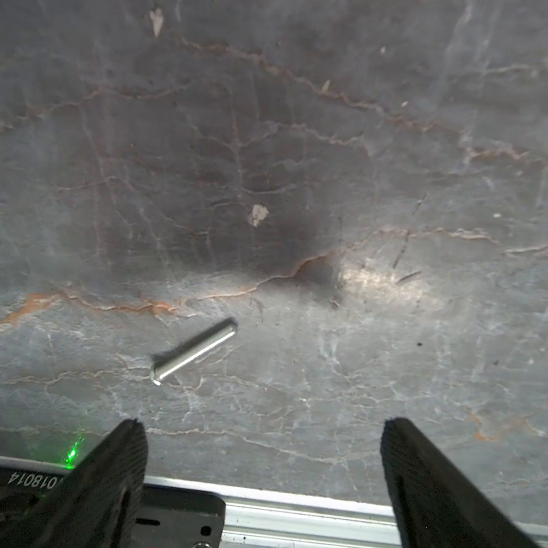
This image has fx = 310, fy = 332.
(1) To center the gripper on the metal rail, go left or right? Tell me briefly.
Solution: Right!
(2) To center the gripper on the single screw, go left or right? Tell me briefly.
Solution: Left!
